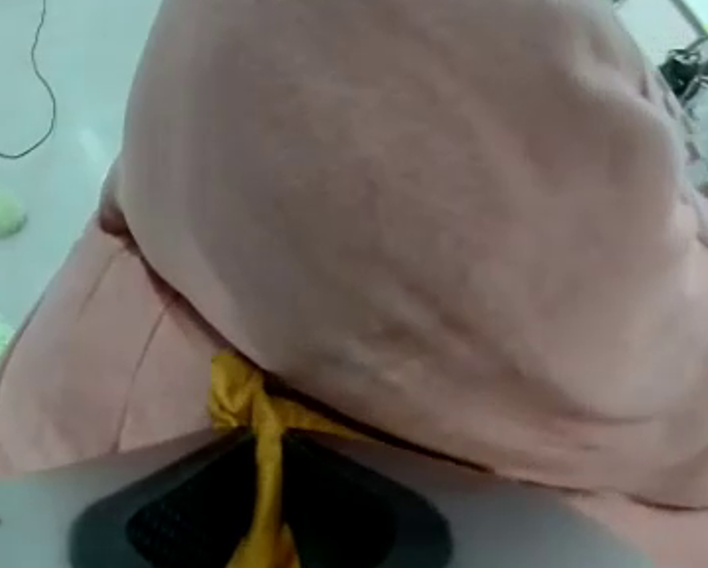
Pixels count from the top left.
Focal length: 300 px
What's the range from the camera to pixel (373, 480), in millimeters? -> ~73 mm
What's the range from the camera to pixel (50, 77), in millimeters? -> ~460 mm
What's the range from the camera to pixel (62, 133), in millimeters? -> ~480 mm
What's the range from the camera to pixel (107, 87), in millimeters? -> ~542 mm
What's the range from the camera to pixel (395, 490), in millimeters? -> ~69 mm
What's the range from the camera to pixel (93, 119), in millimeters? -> ~523 mm
